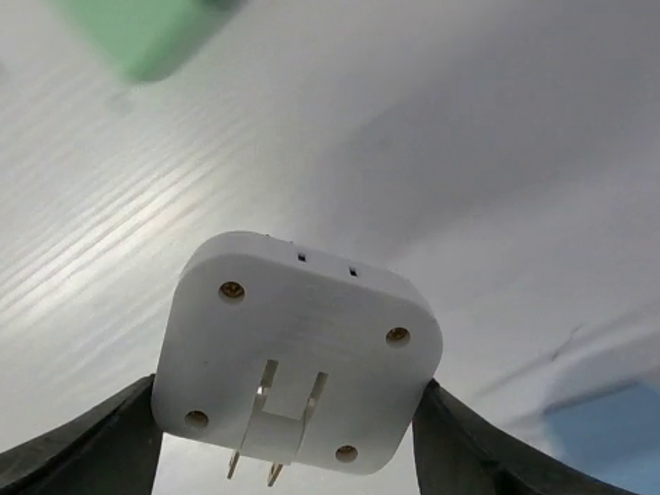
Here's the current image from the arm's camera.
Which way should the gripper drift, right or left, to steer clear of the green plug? Right
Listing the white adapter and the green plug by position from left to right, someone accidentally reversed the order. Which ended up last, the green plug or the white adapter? The green plug
